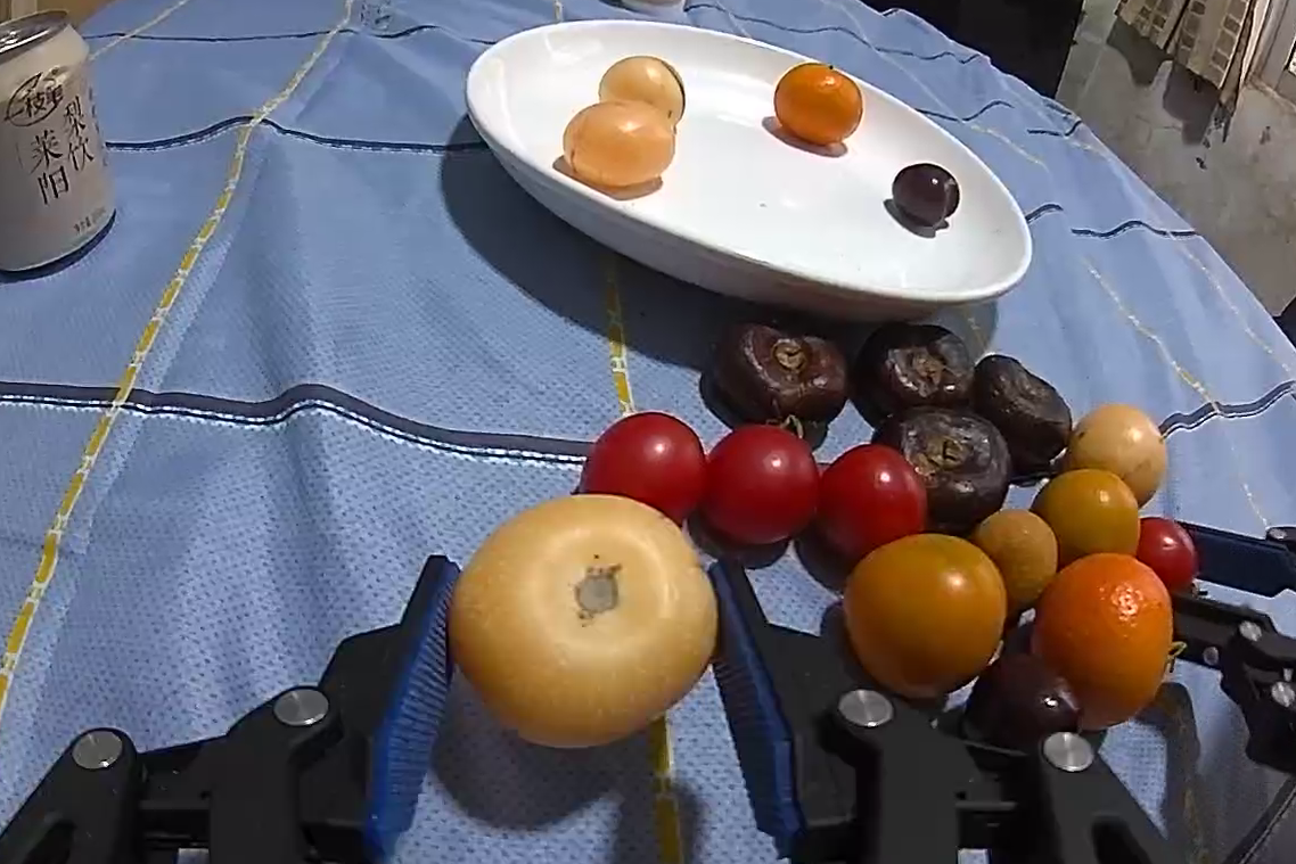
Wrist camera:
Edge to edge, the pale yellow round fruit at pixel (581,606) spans 4 cm.
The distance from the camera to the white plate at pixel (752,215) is 27 cm.
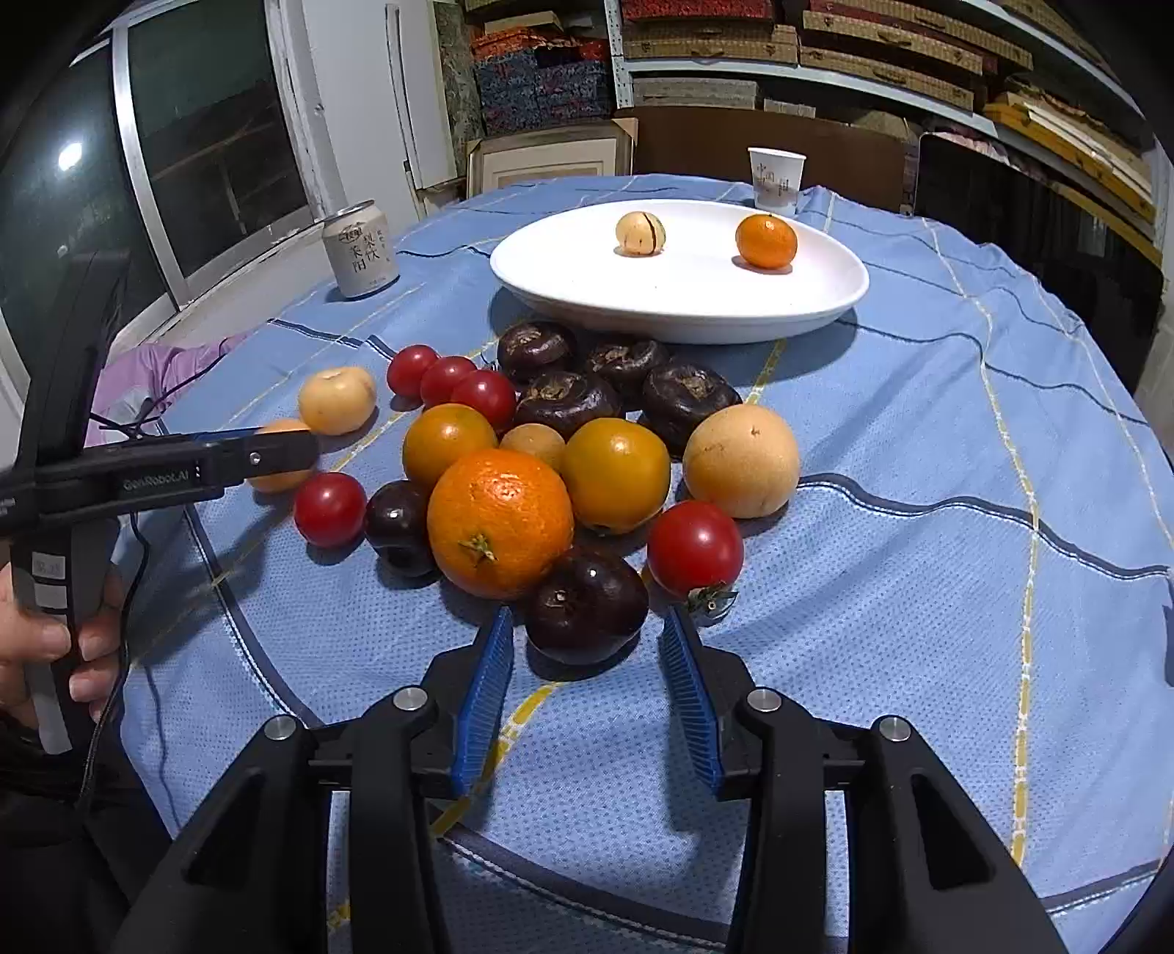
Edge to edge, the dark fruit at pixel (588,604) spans 3 cm.
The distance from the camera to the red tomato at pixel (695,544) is 12 cm.
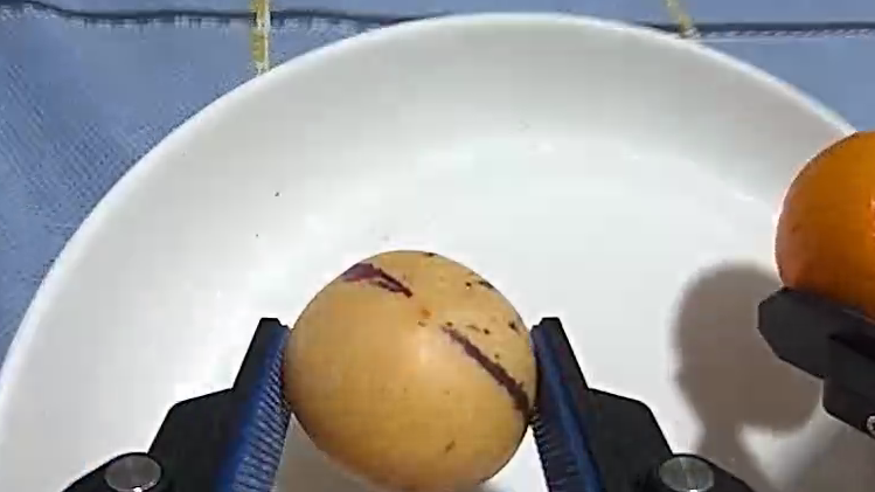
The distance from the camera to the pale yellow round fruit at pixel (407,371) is 10 cm.
